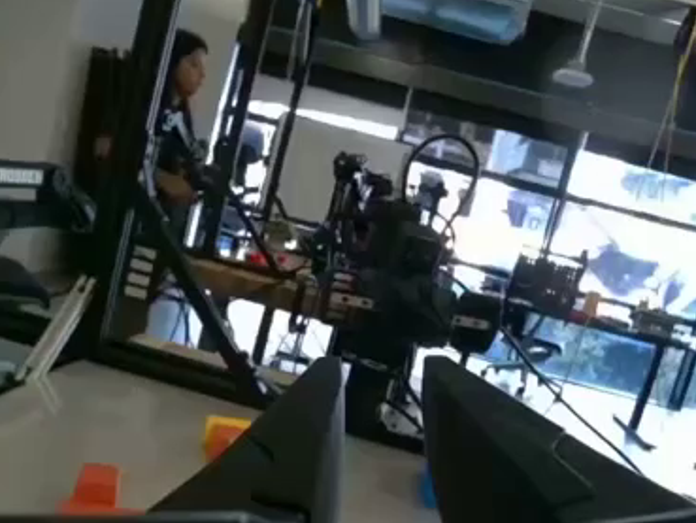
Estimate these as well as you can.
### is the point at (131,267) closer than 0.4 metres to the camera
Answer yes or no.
no

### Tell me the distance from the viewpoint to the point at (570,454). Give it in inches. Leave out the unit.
2.8

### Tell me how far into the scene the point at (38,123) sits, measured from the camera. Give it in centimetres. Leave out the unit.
314.2

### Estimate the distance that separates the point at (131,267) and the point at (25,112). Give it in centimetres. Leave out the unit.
283.2

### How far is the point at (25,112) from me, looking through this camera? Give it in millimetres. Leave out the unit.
3138

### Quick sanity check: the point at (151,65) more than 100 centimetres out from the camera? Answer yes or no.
no

